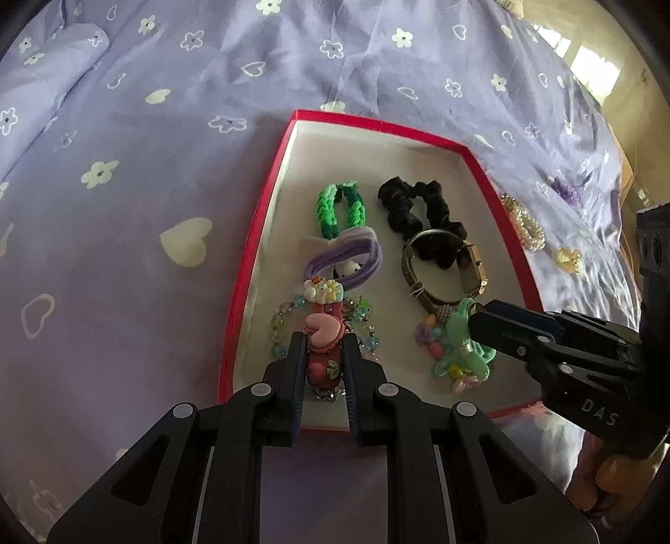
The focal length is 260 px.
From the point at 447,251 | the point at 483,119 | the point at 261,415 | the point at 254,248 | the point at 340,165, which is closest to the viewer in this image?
the point at 261,415

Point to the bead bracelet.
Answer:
(277, 331)

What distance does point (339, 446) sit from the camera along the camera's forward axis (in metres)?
0.104

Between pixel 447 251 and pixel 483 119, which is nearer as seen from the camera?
pixel 447 251

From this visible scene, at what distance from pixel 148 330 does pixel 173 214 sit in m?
0.087

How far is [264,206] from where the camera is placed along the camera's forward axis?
0.165 meters

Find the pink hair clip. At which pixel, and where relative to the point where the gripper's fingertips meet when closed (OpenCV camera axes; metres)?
[320,347], offset (-0.001, -0.002, -0.017)

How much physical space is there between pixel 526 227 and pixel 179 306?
1.171 ft

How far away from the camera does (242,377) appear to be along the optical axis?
0.401ft

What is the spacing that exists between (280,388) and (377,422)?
34 mm

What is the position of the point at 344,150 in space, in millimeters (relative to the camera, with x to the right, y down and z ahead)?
(23, -130, 246)

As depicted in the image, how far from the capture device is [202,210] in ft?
0.552

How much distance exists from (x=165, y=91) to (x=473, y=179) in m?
0.413

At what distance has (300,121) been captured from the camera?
0.816ft

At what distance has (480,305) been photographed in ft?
0.469

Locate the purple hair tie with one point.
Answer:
[348, 255]

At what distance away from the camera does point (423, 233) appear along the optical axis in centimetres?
17.5

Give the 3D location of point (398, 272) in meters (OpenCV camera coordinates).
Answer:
(0.053, -0.002, 0.176)

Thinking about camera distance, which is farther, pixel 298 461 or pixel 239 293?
pixel 239 293

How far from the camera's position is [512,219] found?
0.780ft

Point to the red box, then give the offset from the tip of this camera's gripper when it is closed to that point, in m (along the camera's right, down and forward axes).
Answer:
(251,234), offset (-0.041, -0.058, 0.016)
